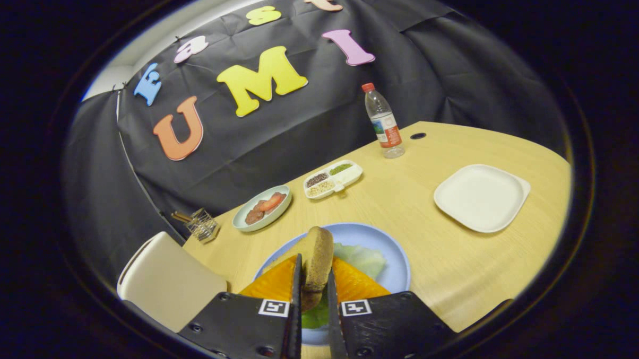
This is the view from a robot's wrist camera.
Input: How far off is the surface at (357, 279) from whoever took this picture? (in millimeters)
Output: 93 mm
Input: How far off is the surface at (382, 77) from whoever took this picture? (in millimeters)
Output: 659 mm
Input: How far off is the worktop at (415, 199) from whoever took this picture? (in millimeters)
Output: 254 mm
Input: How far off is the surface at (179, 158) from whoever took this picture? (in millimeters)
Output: 627 mm
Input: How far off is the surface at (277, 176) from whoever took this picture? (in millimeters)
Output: 754 mm
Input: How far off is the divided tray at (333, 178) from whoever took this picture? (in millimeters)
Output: 452 mm
